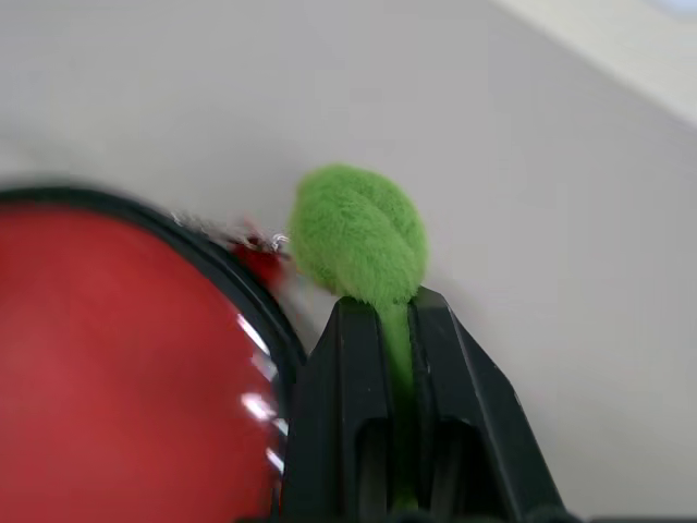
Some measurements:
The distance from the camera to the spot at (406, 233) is 9 centimetres.
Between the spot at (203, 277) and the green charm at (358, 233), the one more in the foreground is the green charm at (358, 233).
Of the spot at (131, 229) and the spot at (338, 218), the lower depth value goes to the spot at (338, 218).
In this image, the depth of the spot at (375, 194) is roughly 9 centimetres.
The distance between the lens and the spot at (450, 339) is 7 centimetres.
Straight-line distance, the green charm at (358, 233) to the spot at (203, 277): 9 centimetres.
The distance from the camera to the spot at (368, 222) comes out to 9 centimetres.
